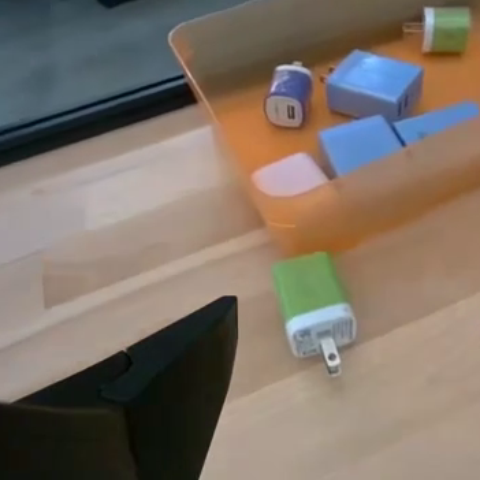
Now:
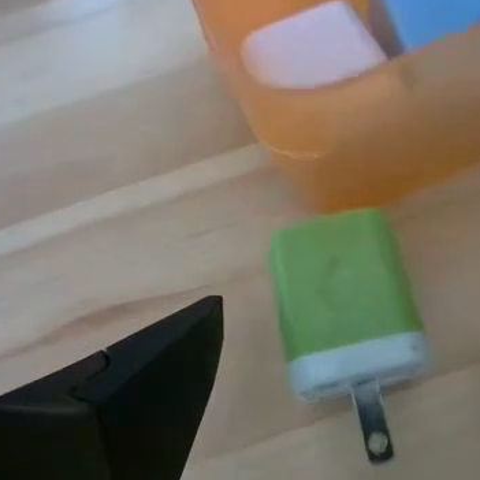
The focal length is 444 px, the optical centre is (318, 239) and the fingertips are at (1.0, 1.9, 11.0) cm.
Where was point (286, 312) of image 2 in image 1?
[280, 300]
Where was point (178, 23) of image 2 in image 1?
[199, 165]
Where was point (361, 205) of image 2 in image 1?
[318, 250]
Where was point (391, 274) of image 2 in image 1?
[334, 279]
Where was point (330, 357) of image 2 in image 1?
[304, 317]
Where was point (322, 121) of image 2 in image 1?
[296, 211]
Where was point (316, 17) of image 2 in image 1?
[290, 161]
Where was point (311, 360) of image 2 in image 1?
[294, 319]
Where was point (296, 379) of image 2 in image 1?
[288, 332]
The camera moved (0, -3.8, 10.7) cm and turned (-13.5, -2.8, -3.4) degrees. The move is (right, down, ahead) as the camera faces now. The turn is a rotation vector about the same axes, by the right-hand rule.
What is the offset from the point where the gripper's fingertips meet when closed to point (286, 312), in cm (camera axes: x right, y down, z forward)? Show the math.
In image 1: (280, 300)
Lens distortion: small
Corrected for the turn = (280, 300) rotated by (13.5, 2.8, 3.4) degrees = (302, 193)
Shift in y = 193 − 312 = -119 px
Pixels from centre = 193 − 239 = -46 px
Depth = (focal length × move down − pixels from centre × move ahead) ÷ shift = (444 × (-3.8) − (-46) × 10.7) ÷ (-119) = (-1687.2 − (-492.2)) ÷ (-119) = -1195 ÷ (-119) = 10.0 cm
Right of the camera = (x − centre x) × depth ÷ focal length = (286 − 318) × 10.0 ÷ 444 = -0.7 cm
Down from the camera = (y − centre y) × depth ÷ focal length = (312 − 239) × 10.0 ÷ 444 = 1.6 cm
Offset = (right, down, depth) − fingertips = (-0.7, 1.6, 10.0) − (1.0, 1.9, 11.0) = (-1.7, -0.3, -1.0) cm
If I closed now, would that point be between the fingertips? yes
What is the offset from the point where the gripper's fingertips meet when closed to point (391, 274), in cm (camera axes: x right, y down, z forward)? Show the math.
In image 1: (334, 279)
Lens distortion: small
Corrected for the turn = (334, 279) rotated by (13.5, 2.8, 3.4) degrees = (357, 175)
Shift in y = 175 − 274 = -99 px
Pixels from centre = 175 − 239 = -64 px
Depth = (focal length × move down − pixels from centre × move ahead) ÷ shift = (444 × (-3.8) − (-64) × 10.7) ÷ (-99) = (-1687.2 − (-684.8)) ÷ (-99) = -1002.4 ÷ (-99) = 10.1 cm
Right of the camera = (x − centre x) × depth ÷ focal length = (391 − 318) × 10.1 ÷ 444 = 1.7 cm
Down from the camera = (y − centre y) × depth ÷ focal length = (274 − 239) × 10.1 ÷ 444 = 0.8 cm
Offset = (right, down, depth) − fingertips = (1.7, 0.8, 10.1) − (1.0, 1.9, 11.0) = (0.7, -1.1, -0.9) cm
If I closed now, would that point be between the fingertips? maybe
